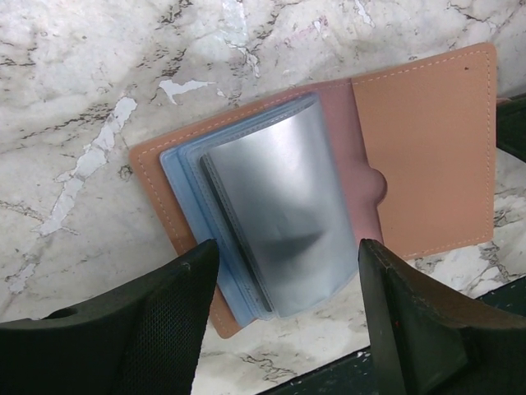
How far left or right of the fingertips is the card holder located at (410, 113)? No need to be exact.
Approximately 0.05 m to the right.

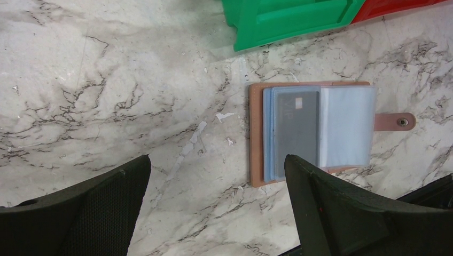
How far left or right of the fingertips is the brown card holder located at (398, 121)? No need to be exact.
Approximately 0.21 m to the right.

